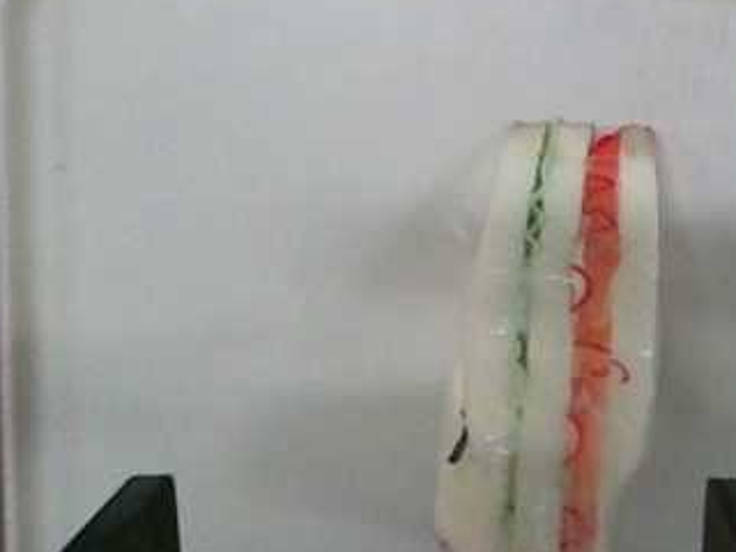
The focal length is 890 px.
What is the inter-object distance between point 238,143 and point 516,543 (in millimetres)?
154

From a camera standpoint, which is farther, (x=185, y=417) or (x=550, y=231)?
(x=185, y=417)

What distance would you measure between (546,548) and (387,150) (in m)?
0.132

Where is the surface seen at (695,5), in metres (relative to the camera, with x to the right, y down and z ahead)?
(0.101, -0.084, 0.261)

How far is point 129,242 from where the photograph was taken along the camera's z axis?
0.317 m

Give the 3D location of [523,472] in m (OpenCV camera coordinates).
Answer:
(0.041, 0.051, 0.232)

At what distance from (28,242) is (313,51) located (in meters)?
0.119

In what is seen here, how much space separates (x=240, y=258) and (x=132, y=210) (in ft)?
0.129

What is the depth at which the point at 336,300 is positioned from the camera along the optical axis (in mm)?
308

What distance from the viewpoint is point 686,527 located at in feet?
0.997

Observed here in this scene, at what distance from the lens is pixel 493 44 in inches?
10.89

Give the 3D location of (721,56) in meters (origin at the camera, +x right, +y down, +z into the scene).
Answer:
(0.110, -0.069, 0.263)

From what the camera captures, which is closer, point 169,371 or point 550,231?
point 550,231

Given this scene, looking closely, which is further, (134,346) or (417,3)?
(134,346)

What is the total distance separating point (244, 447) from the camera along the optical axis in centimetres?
32.8

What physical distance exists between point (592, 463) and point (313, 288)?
11.9 centimetres

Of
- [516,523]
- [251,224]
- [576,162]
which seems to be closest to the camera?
[516,523]

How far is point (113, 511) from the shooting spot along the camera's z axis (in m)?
0.144

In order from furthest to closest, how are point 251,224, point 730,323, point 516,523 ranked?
1. point 251,224
2. point 730,323
3. point 516,523

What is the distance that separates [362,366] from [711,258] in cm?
12.3

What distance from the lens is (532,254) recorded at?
0.800 feet

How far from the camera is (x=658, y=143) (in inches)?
10.76

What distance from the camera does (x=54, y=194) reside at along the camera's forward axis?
31.8 centimetres
